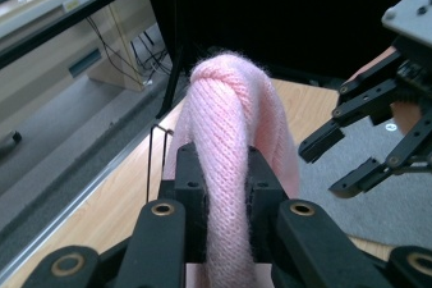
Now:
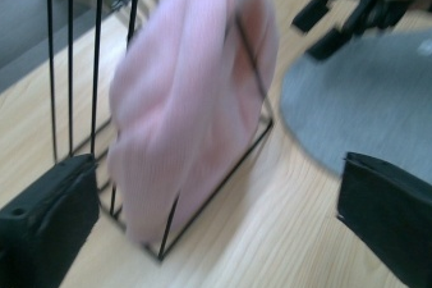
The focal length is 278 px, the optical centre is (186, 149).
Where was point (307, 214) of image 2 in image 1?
hidden
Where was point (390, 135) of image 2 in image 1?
[369, 195]
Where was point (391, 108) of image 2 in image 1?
hidden
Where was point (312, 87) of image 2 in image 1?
[311, 164]
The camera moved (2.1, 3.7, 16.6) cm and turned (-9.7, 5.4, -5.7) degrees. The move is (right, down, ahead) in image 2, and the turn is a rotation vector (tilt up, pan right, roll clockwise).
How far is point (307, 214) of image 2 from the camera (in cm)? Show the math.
In image 1: hidden, so can't triangulate
Estimated depth ≈ 25.2 cm
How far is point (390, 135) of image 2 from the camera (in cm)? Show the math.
In image 1: (369, 195)
Lens distortion: small
Without the rotation = (369, 195) rotated by (9.7, -5.4, 5.7) degrees = (328, 162)
Disparity in x = 328 - 390 = -62 px
Pixels from centre = 328 - 186 = 142 px
Depth = (focal length * move right - pixels from centre * move ahead) / disparity = (278 * 2.1 - 142 * 16.6) / (-62) = (583.8 - 2357.2) / (-62) = -1773.4 / (-62) = 28.6 cm
